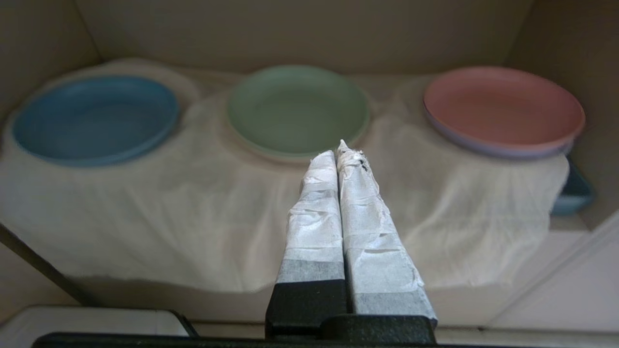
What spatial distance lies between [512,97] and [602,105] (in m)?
0.101

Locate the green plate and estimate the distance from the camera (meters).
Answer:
[297,108], 0.457 meters

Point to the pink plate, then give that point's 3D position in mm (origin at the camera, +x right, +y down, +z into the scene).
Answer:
(502, 108), at (275, -96, 449)

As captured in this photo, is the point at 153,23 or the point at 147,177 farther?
the point at 153,23

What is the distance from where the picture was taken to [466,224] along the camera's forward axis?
402 millimetres

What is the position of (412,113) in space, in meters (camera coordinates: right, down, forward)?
(0.140, -0.087, 0.438)

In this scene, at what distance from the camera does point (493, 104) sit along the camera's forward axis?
0.457 metres

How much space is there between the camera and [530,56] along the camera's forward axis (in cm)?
52.1

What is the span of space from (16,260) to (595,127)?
0.808 meters

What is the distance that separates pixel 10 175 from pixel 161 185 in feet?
0.592

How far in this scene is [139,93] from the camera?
47.8 centimetres

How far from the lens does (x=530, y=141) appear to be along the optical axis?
39.0 centimetres

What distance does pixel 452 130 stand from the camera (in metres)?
0.387

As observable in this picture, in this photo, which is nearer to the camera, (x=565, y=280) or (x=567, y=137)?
(x=567, y=137)

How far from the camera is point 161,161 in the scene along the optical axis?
0.396 metres

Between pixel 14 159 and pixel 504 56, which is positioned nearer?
pixel 14 159

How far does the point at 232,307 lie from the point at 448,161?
45.8 cm

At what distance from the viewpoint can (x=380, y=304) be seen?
0.226 ft

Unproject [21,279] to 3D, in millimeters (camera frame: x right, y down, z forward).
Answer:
(-442, 158, 466)
